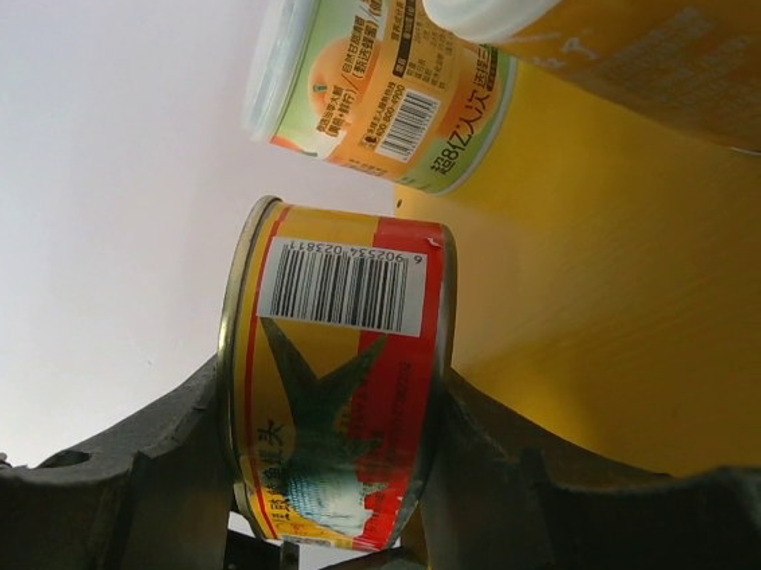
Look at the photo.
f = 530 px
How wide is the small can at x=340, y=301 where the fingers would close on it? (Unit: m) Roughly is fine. about 0.05 meters
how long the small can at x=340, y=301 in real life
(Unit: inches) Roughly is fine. about 3 inches
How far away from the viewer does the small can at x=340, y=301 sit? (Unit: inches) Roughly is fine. about 4 inches
